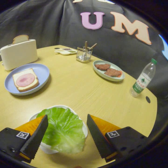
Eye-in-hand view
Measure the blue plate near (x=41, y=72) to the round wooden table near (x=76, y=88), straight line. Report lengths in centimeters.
18.2 centimeters.
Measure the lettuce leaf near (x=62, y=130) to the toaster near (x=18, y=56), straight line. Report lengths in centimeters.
44.0 centimeters.
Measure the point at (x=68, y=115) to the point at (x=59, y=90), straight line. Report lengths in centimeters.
12.1 centimeters.
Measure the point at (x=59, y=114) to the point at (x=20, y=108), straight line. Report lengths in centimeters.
13.3 centimeters.
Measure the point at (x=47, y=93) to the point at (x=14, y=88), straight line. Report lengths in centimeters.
14.3 centimeters.
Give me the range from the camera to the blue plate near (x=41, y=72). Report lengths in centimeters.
30.5 centimeters.
